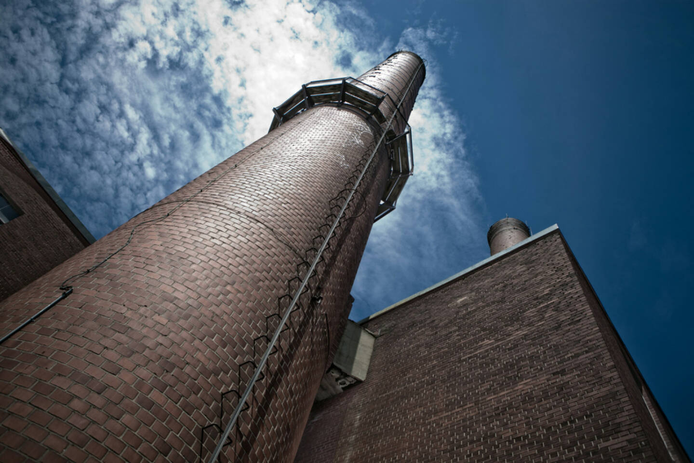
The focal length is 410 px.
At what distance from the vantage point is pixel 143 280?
14.6ft

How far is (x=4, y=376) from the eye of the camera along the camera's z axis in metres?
3.33

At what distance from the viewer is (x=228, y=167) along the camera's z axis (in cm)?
733

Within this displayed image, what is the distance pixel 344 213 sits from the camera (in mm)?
7637

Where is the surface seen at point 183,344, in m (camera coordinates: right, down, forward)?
(-1.63, 1.12, 4.08)

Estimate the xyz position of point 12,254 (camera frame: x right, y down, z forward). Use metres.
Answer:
(-8.40, 0.59, 10.33)

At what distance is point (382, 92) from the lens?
1175 cm

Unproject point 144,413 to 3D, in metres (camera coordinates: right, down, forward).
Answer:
(-1.72, 1.54, 3.49)

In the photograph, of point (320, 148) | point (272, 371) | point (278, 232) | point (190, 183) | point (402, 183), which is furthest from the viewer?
point (402, 183)

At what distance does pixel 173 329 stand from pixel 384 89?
10.4 m

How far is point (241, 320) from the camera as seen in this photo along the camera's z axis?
4.72 metres

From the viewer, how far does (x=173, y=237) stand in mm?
5121

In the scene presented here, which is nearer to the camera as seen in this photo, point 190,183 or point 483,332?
point 190,183

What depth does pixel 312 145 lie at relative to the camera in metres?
8.35

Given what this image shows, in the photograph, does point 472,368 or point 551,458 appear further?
point 472,368

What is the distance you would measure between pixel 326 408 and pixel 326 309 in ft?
21.3

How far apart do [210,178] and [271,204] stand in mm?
1328

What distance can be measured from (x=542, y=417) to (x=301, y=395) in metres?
4.05

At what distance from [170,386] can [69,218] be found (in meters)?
11.6

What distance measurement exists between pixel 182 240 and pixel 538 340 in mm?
6855

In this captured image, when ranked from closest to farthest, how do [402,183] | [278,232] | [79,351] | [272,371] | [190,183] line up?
1. [79,351]
2. [272,371]
3. [278,232]
4. [190,183]
5. [402,183]

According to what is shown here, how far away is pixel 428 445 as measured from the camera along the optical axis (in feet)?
26.1

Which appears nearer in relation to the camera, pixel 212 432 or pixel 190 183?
pixel 212 432
